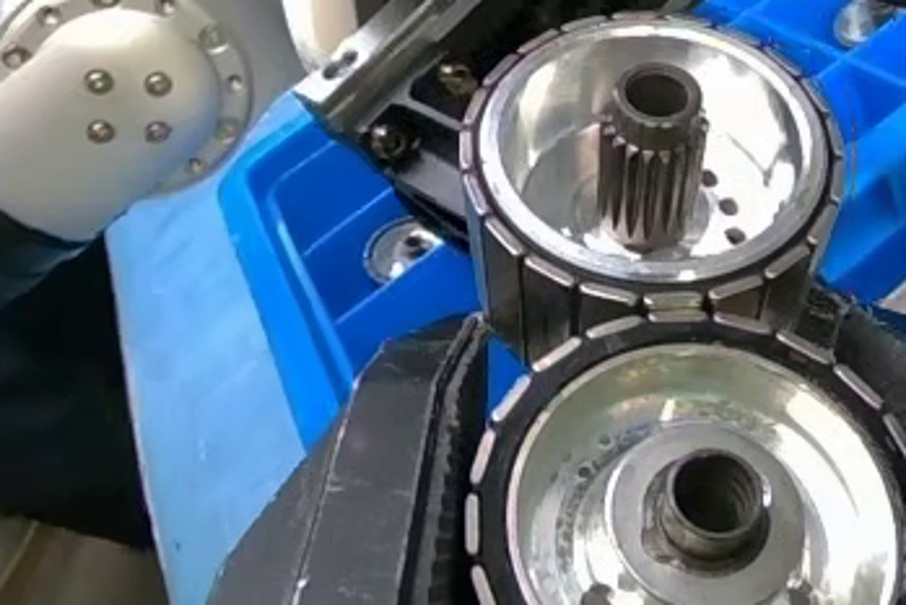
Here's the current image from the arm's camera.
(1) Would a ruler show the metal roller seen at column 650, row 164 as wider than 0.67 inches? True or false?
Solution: True
